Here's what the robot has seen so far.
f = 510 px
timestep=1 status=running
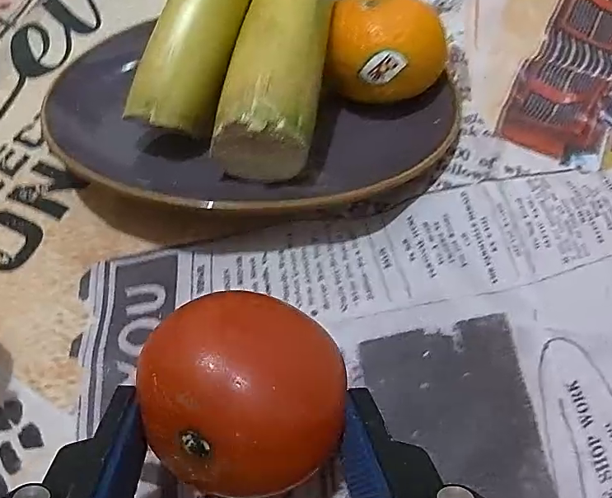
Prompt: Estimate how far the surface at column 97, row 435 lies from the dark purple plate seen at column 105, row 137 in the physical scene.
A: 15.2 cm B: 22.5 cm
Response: A

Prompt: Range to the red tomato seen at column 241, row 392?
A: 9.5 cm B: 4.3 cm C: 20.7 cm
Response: A

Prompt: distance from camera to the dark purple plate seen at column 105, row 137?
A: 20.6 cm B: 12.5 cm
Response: A

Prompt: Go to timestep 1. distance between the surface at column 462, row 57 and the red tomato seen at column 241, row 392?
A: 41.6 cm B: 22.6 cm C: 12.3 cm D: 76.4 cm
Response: B

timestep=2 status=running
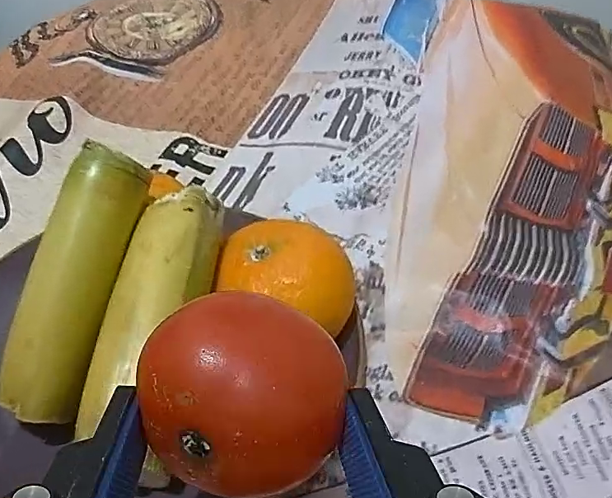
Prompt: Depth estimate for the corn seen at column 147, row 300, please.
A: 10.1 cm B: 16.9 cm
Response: B

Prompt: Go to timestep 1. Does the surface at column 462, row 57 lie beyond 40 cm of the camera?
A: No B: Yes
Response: A

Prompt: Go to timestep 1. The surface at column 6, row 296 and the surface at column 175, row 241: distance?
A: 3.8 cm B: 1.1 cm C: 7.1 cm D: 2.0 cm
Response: C

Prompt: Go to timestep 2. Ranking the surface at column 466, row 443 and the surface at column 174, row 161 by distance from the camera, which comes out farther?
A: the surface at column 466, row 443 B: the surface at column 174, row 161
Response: B

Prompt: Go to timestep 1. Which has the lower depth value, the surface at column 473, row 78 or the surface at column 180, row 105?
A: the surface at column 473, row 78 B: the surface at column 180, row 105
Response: B

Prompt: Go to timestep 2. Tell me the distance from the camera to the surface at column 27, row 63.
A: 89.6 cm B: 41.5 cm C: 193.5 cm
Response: B

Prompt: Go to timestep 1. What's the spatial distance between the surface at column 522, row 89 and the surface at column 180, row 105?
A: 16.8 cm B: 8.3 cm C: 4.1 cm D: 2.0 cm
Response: A

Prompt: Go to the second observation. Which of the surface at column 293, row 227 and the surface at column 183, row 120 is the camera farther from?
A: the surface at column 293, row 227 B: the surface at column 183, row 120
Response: B

